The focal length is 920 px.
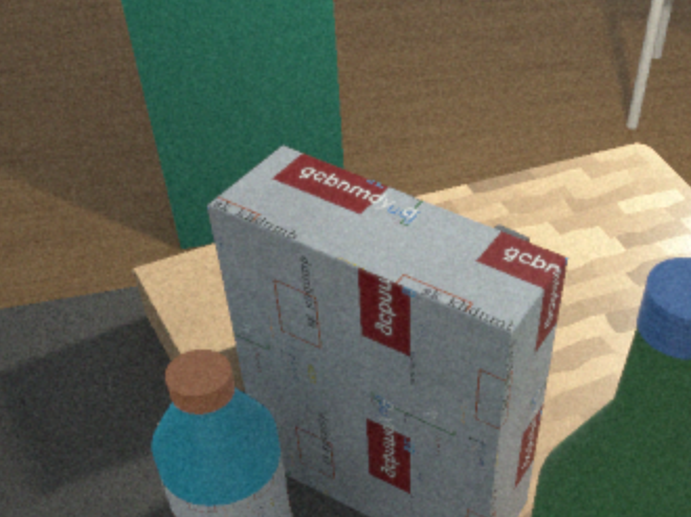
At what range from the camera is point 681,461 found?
0.312 meters

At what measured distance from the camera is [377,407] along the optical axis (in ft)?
1.611

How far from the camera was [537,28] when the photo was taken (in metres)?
2.772

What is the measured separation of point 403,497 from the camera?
0.532 meters

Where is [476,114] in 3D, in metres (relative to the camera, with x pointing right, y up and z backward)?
(0.342, 0.369, -2.436)

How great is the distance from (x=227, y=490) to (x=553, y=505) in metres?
0.183

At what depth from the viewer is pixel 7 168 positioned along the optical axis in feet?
7.537

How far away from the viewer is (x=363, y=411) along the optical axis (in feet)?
1.645

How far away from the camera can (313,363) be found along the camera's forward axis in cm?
50.2

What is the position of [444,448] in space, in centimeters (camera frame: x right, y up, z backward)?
(5.2, -10.0, -47.8)

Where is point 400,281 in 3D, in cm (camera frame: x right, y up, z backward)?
(2.6, -1.1, -42.5)

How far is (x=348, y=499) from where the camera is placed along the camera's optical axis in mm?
570

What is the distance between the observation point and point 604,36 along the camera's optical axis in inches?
107.61
